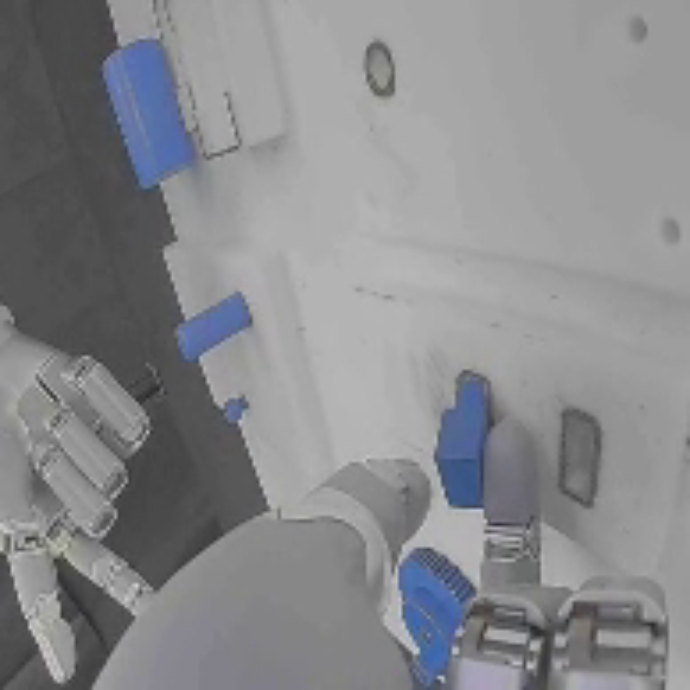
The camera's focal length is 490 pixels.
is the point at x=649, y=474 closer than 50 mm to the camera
no
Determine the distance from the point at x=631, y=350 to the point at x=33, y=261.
Roughly 1071 mm in a straight line.
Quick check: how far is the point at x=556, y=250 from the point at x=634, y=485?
50 mm
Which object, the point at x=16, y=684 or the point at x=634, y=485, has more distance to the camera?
The point at x=16, y=684 is deeper.
